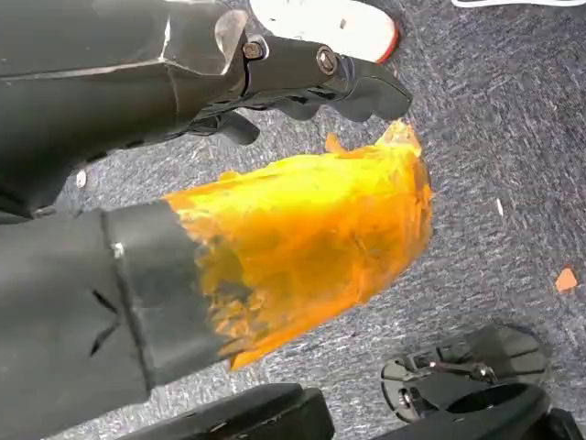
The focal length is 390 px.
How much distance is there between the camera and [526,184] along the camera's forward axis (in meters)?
0.568

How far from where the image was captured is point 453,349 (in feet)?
1.951

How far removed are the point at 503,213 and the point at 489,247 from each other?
56mm

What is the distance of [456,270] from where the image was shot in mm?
613

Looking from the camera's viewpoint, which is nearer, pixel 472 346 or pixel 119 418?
pixel 472 346

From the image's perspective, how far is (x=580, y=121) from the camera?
0.538 meters

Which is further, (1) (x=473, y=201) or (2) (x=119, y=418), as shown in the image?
(2) (x=119, y=418)

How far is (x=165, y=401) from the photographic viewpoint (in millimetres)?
952

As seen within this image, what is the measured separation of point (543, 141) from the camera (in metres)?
0.561

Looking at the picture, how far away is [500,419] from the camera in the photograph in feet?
0.612

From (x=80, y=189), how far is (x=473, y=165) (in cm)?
107.1

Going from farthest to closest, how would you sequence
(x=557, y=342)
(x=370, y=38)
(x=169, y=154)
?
1. (x=169, y=154)
2. (x=370, y=38)
3. (x=557, y=342)

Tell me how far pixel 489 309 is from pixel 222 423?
1.850 feet

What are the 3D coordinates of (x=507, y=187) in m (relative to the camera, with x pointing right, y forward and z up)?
(0.328, 0.583, 0.050)

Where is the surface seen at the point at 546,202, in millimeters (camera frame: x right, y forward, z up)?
(369, 552, 26)

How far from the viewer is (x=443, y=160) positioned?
642mm

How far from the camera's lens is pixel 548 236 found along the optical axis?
54.7 cm

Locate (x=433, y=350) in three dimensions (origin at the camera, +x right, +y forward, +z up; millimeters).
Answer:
(220, 601, -204)

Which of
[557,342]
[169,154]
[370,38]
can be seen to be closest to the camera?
[557,342]

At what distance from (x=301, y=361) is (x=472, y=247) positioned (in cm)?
38.4

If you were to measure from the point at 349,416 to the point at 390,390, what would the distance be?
10.8cm

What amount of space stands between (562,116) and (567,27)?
0.135 m
